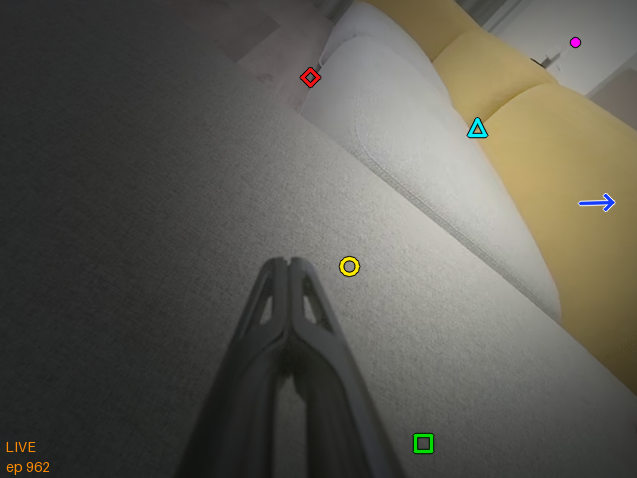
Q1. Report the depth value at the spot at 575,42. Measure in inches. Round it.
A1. 81

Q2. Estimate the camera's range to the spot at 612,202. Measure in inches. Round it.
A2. 36

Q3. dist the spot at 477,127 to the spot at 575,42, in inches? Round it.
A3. 34

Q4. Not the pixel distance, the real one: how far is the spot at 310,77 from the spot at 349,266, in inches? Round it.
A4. 71

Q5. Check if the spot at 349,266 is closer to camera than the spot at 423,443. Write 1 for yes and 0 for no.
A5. 0

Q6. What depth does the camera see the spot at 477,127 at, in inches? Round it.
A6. 67

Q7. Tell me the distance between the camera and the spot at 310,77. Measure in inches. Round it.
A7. 75

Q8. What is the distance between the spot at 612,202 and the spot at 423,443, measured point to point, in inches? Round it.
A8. 37

